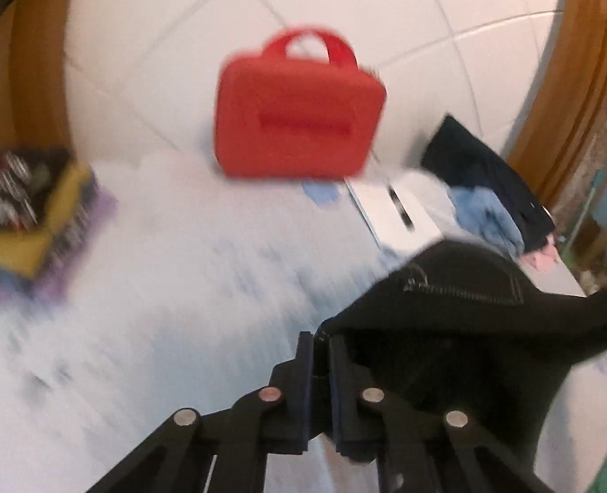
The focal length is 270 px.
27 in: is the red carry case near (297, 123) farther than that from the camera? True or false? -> false
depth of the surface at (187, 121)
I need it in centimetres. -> 62.1 cm
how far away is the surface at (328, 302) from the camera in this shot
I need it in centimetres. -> 33.3 cm
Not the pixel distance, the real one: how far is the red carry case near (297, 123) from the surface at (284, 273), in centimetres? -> 25.2 cm
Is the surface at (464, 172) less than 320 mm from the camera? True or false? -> false
